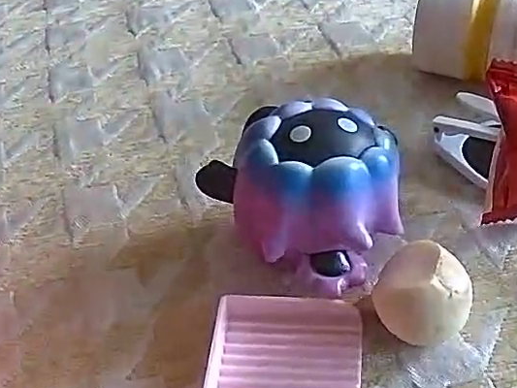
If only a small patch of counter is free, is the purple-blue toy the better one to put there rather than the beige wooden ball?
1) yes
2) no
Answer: 2)
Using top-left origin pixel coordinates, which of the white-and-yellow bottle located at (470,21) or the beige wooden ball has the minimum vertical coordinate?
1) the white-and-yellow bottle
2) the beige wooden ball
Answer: 1)
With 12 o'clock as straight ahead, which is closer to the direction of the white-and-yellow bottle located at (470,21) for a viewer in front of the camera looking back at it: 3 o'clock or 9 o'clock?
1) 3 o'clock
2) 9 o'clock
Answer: 2)
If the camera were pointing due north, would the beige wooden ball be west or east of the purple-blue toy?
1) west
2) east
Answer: 2)
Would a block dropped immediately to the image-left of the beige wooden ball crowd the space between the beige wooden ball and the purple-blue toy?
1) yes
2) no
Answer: 1)
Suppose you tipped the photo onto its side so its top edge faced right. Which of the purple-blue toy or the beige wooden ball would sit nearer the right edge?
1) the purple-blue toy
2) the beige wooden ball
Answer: 1)
